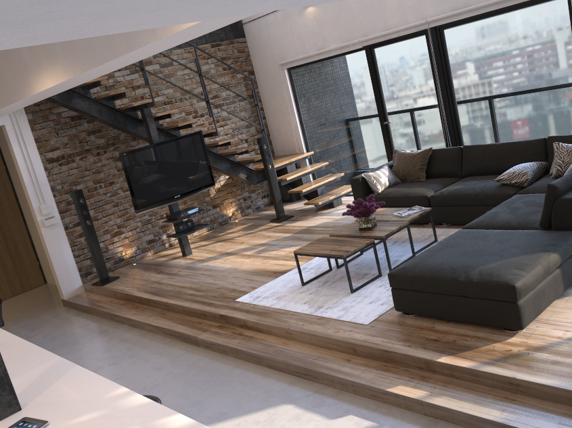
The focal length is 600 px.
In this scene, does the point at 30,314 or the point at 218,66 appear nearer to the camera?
the point at 30,314

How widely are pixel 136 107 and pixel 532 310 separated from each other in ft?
18.0

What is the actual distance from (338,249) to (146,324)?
2.15 m

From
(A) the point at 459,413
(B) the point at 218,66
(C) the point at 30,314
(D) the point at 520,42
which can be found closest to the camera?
(A) the point at 459,413

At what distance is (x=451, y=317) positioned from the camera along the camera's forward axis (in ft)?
13.4

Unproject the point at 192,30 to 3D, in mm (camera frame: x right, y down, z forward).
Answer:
(-495, -972, 3188)

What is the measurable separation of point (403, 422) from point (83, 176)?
561 centimetres

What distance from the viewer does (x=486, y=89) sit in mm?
6929

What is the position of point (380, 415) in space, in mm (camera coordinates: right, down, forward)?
(573, 1219, 3618)

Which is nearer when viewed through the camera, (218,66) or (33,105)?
(33,105)

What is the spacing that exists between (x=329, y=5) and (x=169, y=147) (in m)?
2.89

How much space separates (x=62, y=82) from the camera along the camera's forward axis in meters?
4.25

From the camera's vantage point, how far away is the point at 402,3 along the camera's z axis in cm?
726

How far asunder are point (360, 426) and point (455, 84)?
4.86m

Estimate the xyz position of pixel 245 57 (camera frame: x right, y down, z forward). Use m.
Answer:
(-0.64, -2.45, 9.45)

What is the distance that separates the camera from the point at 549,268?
3930mm

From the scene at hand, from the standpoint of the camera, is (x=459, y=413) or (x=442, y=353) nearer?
(x=459, y=413)

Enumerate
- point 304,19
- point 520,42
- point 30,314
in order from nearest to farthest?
point 520,42
point 30,314
point 304,19

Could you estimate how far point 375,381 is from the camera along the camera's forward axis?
3825 millimetres

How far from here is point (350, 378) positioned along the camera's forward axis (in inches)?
155

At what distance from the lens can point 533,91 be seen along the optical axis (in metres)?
6.55

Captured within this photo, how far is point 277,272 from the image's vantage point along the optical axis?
621 cm

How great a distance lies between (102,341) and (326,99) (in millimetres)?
4686
